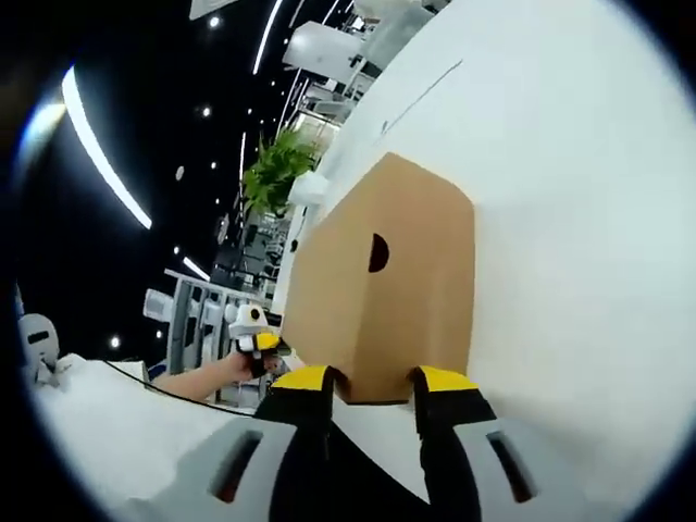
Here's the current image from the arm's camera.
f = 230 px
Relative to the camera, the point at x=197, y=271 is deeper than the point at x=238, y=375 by 123.7 inches.
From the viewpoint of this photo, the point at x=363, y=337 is 4.4 inches away.
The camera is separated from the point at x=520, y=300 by 5.0 inches.
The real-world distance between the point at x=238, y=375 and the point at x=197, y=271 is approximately 169.0 inches.
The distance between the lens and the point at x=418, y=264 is 5.3 inches.
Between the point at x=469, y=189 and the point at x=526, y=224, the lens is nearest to the point at x=526, y=224.
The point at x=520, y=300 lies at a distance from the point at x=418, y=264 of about 3.0 inches.
